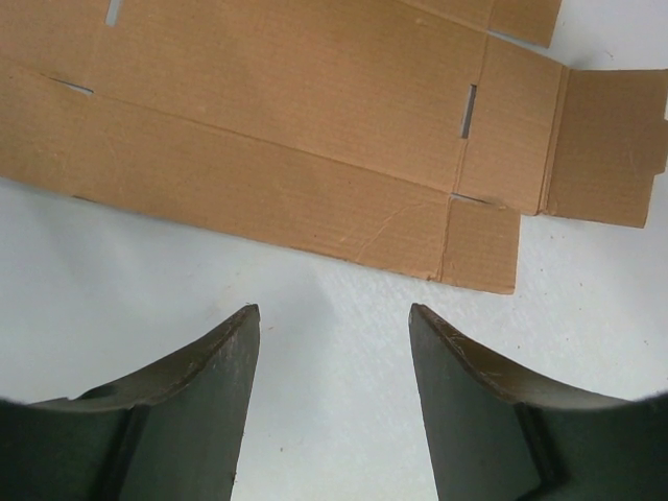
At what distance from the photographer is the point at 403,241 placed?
0.201 m

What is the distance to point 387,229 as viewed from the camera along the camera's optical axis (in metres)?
0.199

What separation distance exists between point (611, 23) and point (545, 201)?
118 mm

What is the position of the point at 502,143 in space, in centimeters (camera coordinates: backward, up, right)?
(-21.5, 6.4, 8.8)

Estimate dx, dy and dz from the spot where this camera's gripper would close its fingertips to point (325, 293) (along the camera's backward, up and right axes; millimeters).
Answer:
(-47, 2, -5)

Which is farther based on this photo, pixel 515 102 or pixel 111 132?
pixel 515 102

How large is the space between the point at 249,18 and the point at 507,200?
160 mm

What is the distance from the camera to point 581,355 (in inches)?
8.99

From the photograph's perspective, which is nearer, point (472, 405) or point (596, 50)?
point (472, 405)

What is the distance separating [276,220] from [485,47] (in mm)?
146

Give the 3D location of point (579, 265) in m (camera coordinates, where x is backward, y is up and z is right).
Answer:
(-0.228, -0.001, 0.137)

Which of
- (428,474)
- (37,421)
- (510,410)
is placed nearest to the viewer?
(37,421)

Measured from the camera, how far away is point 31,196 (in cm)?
16.8

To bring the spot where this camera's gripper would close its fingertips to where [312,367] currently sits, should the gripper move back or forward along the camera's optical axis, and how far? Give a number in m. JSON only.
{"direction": "forward", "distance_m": 0.045}

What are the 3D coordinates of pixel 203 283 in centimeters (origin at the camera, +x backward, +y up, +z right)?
(-18.3, -0.9, -6.2)

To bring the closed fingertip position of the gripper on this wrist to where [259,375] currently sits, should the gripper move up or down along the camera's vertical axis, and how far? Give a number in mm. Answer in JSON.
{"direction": "down", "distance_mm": 35}

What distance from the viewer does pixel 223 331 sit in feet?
0.371

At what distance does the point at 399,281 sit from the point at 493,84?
0.118 metres

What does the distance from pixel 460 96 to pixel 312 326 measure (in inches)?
5.57

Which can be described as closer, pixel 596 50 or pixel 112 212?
pixel 112 212

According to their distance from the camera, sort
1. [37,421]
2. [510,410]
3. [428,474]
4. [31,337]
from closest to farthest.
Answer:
[37,421] → [510,410] → [31,337] → [428,474]

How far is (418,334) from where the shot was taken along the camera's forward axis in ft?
0.434

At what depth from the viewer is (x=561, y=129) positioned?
0.726 feet

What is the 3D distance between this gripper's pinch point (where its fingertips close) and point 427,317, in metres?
0.038

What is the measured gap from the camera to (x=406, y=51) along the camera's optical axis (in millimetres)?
202

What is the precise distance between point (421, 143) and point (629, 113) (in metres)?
0.116

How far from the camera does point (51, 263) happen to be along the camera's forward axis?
0.169 metres
